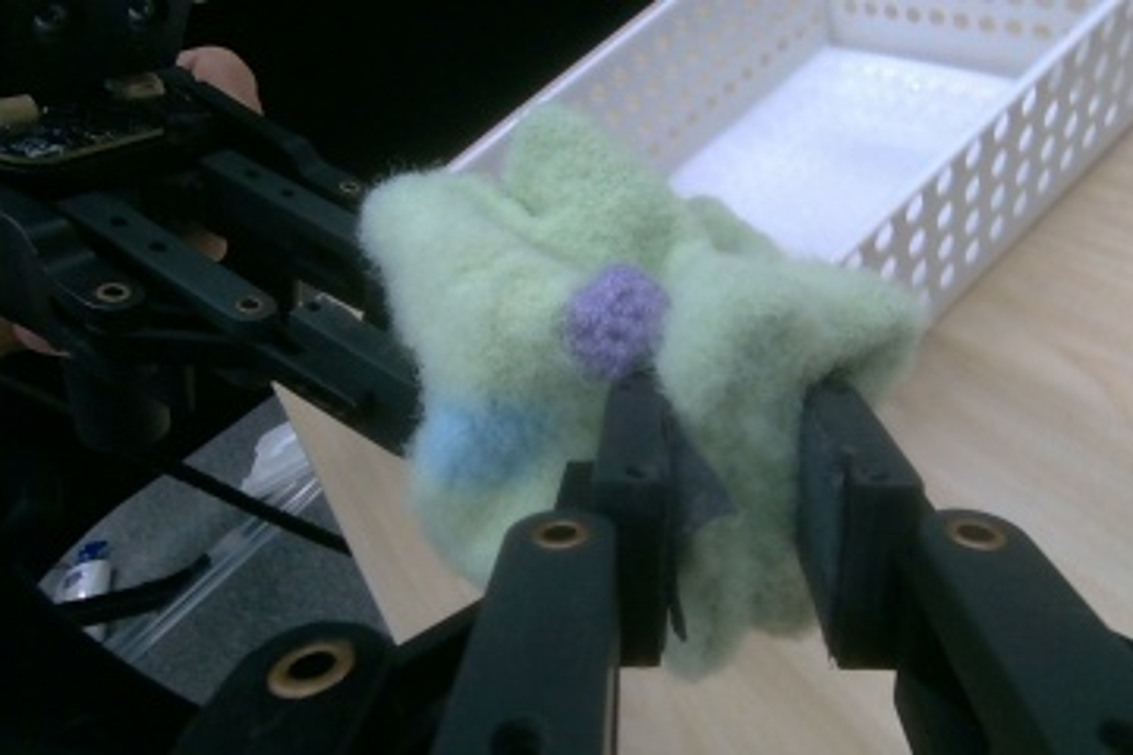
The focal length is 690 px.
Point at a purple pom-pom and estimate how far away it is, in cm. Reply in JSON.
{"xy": [615, 306], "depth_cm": 8.5}
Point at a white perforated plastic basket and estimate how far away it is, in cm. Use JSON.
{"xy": [889, 127], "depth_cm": 35.6}
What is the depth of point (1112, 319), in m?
0.248
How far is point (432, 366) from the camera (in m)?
0.093
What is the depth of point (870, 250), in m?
0.210
